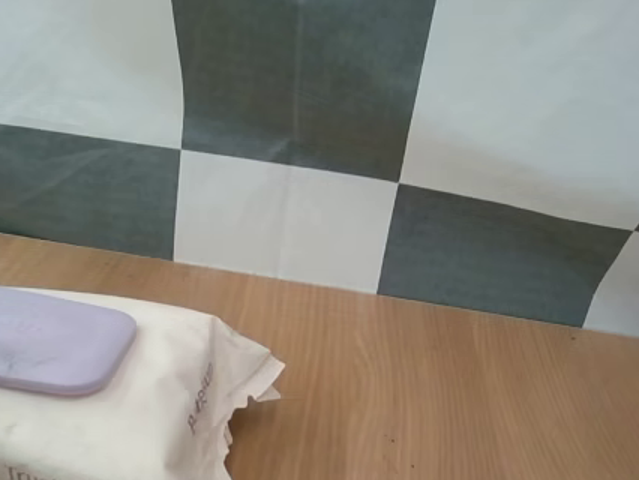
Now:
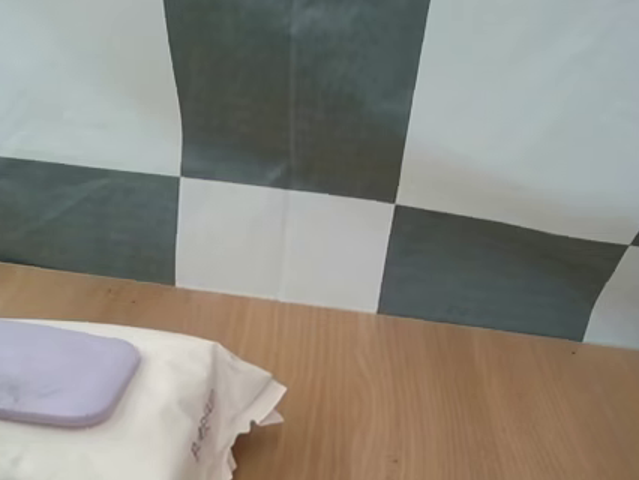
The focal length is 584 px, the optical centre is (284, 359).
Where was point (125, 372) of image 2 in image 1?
[122, 343]
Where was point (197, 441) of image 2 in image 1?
[194, 414]
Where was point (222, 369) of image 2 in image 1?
[220, 343]
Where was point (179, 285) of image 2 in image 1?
[177, 260]
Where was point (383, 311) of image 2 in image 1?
[382, 291]
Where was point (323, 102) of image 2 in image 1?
[328, 76]
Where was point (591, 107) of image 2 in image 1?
[601, 88]
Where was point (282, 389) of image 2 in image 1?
[280, 365]
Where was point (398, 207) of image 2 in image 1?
[401, 186]
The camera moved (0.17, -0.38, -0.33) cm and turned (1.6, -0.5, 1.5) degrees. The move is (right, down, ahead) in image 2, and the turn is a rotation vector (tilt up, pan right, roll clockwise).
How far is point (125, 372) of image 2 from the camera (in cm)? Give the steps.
Same point in image 1: (122, 343)
Lens distortion: small
Without the rotation = (122, 343) rotated by (-1.6, 0.5, -1.5) degrees = (127, 363)
Shift in y = 363 − 372 = -9 px, too small to triangulate
Depth by eye ≈ 23.7 cm
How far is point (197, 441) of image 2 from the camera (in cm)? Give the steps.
Same point in image 1: (194, 414)
Lens distortion: small
Without the rotation = (194, 414) rotated by (-1.6, 0.5, -1.5) degrees = (201, 433)
Shift in y = 433 − 441 = -8 px, too small to triangulate
Depth by eye ≈ 23.3 cm
